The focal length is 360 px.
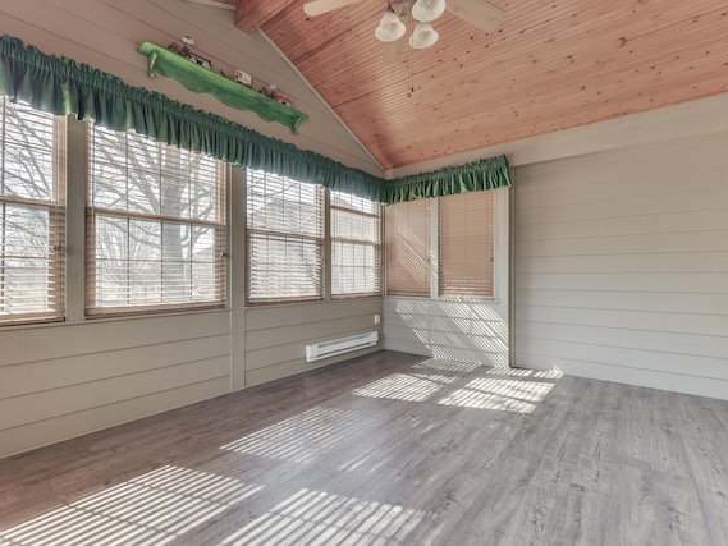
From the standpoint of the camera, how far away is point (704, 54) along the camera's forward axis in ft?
9.91

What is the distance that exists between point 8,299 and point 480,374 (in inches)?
166

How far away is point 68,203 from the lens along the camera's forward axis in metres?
2.40

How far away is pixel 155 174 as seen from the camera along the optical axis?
2862 millimetres

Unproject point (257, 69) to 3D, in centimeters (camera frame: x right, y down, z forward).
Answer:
(-110, -209, 364)

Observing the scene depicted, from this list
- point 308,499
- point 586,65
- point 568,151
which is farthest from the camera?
point 568,151

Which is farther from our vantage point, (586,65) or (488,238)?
(488,238)

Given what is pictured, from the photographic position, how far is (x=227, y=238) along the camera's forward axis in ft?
11.0

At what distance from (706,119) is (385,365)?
13.2 ft

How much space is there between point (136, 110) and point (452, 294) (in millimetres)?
3952

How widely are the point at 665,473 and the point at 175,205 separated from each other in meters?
3.89

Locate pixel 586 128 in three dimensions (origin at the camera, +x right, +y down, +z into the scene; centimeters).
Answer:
(240, -156, 395)

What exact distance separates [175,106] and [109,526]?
2.81m

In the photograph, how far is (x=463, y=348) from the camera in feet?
15.5

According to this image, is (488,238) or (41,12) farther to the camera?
(488,238)

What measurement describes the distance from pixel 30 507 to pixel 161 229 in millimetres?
1938

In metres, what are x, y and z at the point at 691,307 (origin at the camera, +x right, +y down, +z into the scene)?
(3.11, 0.33, 3.51)

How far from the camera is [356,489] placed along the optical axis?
76.3 inches

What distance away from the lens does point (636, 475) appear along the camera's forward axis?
2120mm

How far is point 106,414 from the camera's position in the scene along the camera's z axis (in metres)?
2.57

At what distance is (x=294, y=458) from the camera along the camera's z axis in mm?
2239

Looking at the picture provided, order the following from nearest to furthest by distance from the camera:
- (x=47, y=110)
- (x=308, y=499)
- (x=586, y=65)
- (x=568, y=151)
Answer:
(x=308, y=499)
(x=47, y=110)
(x=586, y=65)
(x=568, y=151)

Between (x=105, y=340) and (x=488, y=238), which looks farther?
(x=488, y=238)
